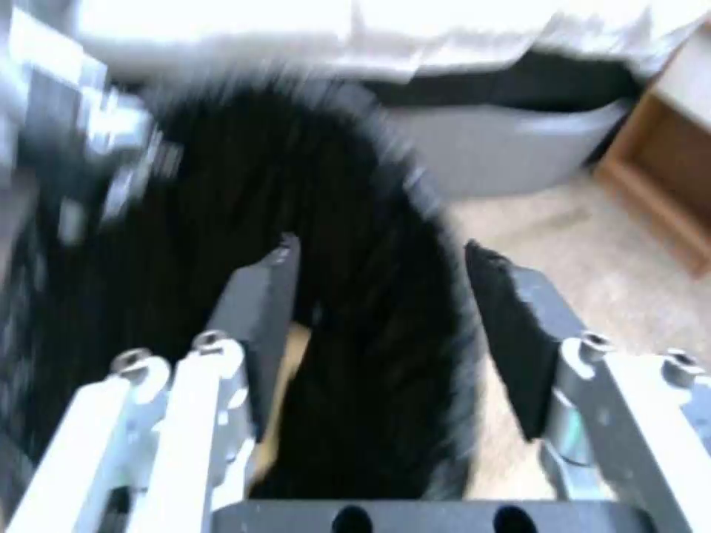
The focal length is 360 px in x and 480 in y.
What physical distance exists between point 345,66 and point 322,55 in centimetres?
5.2

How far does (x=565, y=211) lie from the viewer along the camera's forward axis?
1112 mm

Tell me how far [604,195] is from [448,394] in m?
1.33

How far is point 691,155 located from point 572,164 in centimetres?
45.2

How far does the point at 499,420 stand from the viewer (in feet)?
2.04

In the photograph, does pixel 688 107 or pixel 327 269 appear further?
pixel 688 107

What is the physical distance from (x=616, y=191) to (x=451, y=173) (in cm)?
76.2

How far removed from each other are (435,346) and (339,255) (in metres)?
0.12

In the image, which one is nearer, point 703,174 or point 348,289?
point 348,289

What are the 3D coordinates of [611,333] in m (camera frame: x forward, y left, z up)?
(0.840, -0.600, -0.117)

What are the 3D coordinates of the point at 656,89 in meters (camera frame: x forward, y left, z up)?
(1.110, -0.932, 0.415)

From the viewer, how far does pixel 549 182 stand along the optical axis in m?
1.11

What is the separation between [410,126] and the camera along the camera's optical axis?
77.7 cm

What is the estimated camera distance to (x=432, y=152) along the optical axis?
0.84 meters

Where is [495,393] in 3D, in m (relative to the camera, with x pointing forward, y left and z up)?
(0.648, -0.252, -0.171)

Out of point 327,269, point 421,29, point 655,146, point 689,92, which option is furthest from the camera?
point 655,146

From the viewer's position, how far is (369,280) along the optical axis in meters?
0.34

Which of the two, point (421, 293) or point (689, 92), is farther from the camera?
point (689, 92)

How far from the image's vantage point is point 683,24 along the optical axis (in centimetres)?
86.9

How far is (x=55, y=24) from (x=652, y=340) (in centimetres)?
117.2

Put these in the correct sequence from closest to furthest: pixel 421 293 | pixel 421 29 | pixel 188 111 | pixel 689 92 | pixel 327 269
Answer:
pixel 188 111, pixel 421 293, pixel 327 269, pixel 421 29, pixel 689 92

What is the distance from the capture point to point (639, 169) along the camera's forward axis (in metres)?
1.30

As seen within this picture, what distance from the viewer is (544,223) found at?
3.404ft
